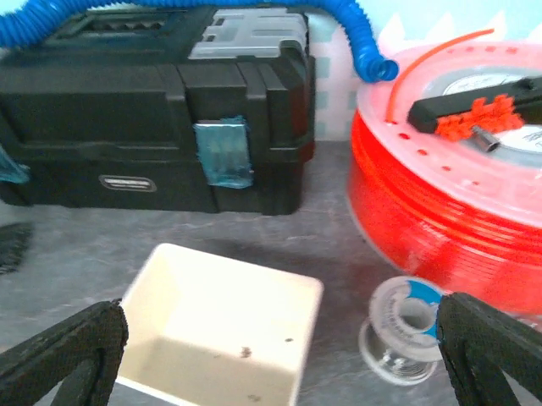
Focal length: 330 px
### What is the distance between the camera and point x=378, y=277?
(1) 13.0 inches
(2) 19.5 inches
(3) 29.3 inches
(1)

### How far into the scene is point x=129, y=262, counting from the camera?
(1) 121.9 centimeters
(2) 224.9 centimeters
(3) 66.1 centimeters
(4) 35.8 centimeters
(4)

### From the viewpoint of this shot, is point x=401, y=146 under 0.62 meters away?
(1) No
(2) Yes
(2)

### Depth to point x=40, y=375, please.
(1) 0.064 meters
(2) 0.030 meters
(1)

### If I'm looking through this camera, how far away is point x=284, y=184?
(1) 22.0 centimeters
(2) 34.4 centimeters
(2)

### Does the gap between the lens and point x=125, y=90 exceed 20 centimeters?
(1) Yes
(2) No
(1)

